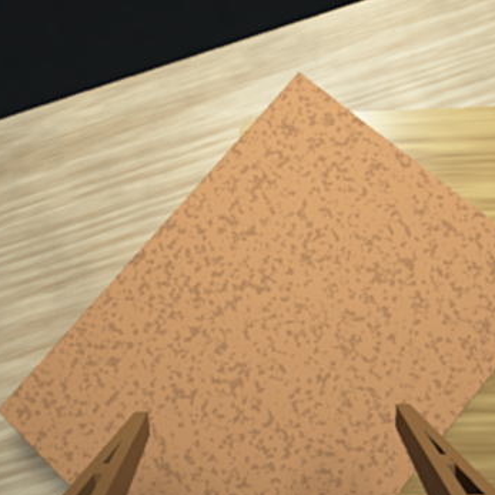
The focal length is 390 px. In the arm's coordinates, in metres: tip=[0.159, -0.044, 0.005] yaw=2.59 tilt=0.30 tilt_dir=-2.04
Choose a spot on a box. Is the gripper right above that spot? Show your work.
Box: pixel (284, 344)
Spot straight below the gripper: (273, 367)
Gap right in the picture ≈ 0.005 m
Gap up in the picture ≈ 0.010 m
Picture right, in the arm's axes = (cos(yaw), sin(yaw)) = (cos(2.59), sin(2.59)) = (-0.852, 0.524)
Picture up, in the arm's axes = (-sin(yaw), cos(yaw)) = (-0.524, -0.852)
Move = gap right × picture right + gap up × picture up = 0.005 × (-0.852, 0.524) + 0.010 × (-0.524, -0.852) = (-0.010, -0.006) m
Target = tip + move = (0.159, -0.044) + (-0.010, -0.006) = (0.149, -0.050) m
Distance to move = √((-0.010)² + (-0.006)²) = 0.012 m
Lined up (within 0.02 m)? 0.012 < 0.02, so yes
